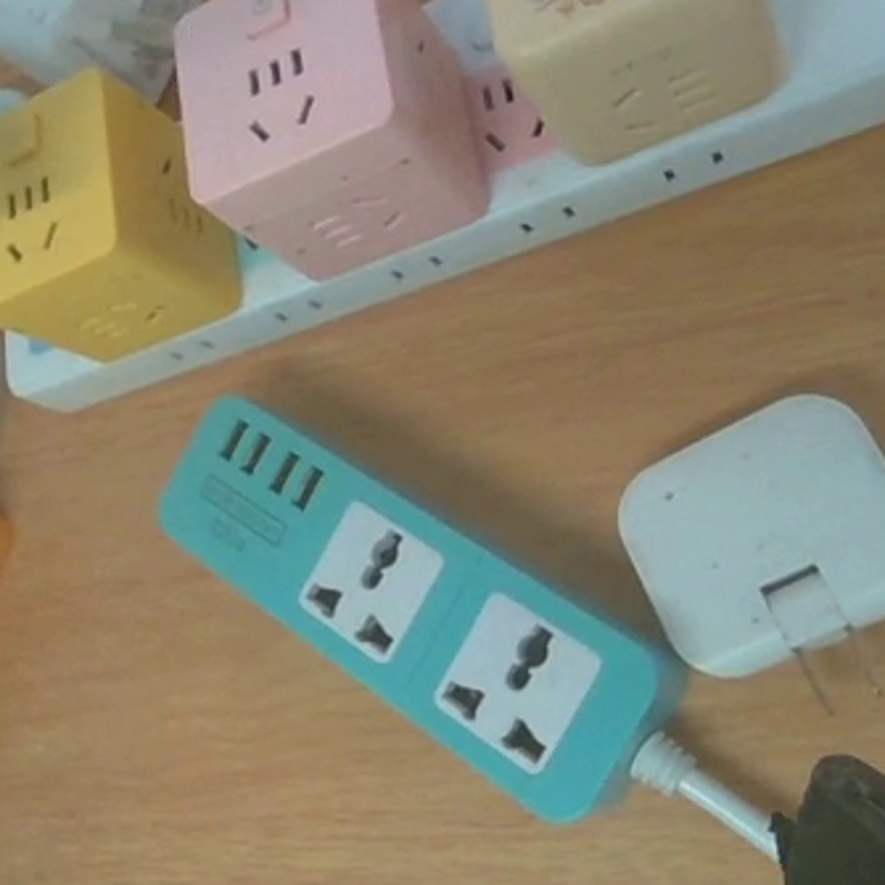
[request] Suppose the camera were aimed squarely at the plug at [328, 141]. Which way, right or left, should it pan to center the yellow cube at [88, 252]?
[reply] left
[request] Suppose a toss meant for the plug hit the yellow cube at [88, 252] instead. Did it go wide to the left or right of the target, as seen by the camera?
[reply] left
